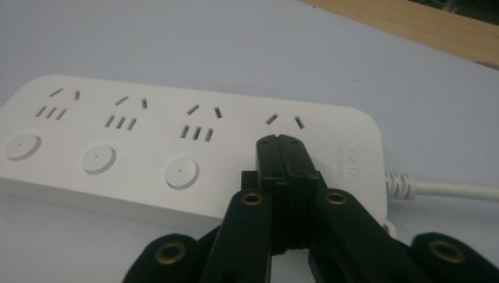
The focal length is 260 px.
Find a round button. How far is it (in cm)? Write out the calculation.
Pixel: (180, 175)
Opposite edges: (166, 181), (196, 166)
Size in pixels = √((196 - 166)² + (181 - 166)²) = 34 px
Real size ≈ 1.4 cm
Distance from the camera = focal length × real size / size in pixels = 260 × 1.4 / 34 = 10.7 cm
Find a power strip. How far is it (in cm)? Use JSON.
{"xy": [135, 151], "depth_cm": 12.2}
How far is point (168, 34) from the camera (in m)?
0.229
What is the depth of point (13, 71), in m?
0.211
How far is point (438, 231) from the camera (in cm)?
12.5
